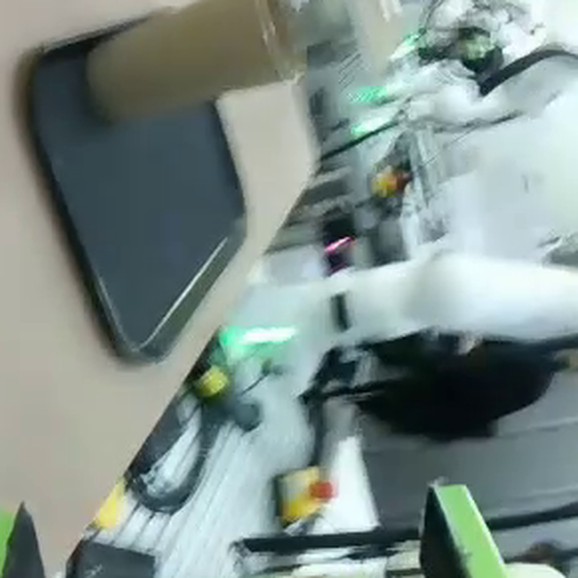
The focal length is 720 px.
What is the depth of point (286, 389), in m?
1.15
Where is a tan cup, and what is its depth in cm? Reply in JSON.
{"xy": [232, 40], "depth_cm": 50.5}
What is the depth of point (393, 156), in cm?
277.9
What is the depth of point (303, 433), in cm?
134.5
